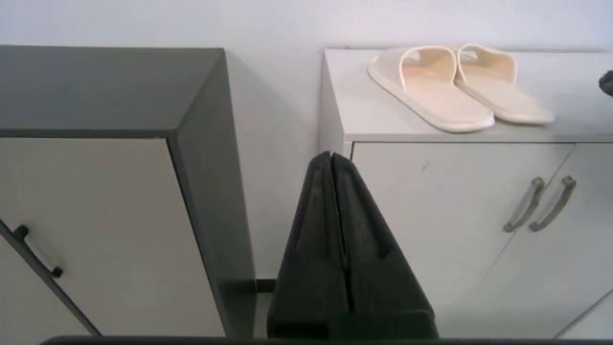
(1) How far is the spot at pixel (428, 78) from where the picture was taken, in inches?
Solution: about 14.3 inches
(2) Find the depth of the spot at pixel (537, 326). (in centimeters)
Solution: about 58.4 centimeters
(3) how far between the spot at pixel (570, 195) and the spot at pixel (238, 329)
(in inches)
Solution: about 23.1 inches
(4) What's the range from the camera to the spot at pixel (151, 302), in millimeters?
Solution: about 487 millimeters
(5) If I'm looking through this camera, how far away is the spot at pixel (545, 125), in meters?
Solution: about 0.305 meters
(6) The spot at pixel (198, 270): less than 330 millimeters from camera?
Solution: no
